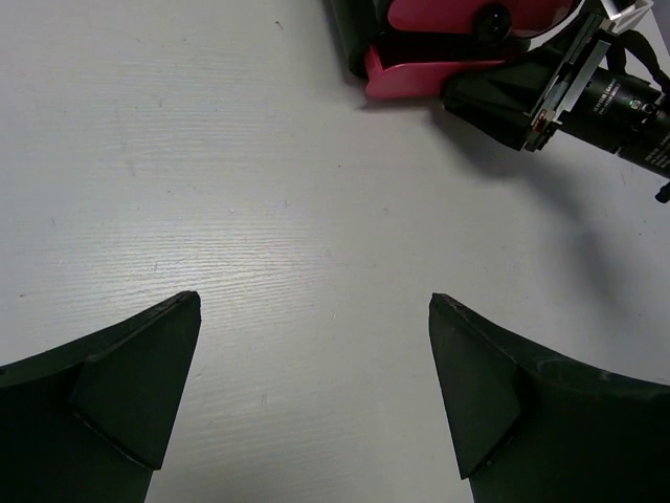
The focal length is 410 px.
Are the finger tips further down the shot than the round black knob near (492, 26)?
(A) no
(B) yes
B
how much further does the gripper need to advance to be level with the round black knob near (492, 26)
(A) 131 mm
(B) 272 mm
B
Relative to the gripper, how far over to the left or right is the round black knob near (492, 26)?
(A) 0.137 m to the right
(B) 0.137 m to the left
A
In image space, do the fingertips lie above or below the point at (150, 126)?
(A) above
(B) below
B
